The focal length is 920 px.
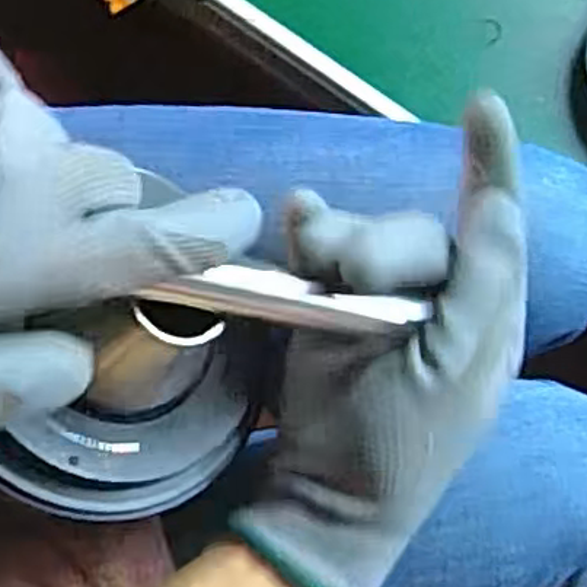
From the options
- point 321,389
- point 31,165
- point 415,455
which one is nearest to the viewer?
point 31,165

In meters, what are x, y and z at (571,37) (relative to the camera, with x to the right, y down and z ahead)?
(0.161, -0.148, 0.515)

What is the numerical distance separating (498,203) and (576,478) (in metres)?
0.119

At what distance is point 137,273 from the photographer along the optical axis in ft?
0.799

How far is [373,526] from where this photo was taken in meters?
0.312

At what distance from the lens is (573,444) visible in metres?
0.370

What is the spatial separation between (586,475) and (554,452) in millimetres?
15

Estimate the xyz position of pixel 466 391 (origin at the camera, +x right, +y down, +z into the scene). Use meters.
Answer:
(0.057, 0.032, 0.300)

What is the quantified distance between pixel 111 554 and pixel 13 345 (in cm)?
17.3

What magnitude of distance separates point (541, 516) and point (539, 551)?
15 millimetres

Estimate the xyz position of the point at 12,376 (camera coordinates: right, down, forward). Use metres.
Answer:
(-0.068, 0.020, 0.226)

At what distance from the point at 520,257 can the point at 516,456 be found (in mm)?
93

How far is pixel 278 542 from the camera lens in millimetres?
317

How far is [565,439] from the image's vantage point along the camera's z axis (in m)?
0.373

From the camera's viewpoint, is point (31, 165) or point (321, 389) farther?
point (321, 389)

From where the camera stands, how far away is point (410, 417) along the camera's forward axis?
0.990 ft

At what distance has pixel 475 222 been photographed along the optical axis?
31.8cm

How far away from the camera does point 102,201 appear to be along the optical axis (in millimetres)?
240

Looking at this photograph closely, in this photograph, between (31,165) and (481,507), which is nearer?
(31,165)

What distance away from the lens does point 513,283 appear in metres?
0.310

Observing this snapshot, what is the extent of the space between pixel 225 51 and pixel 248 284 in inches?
17.24

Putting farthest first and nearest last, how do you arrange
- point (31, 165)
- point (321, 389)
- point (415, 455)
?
point (321, 389) → point (415, 455) → point (31, 165)
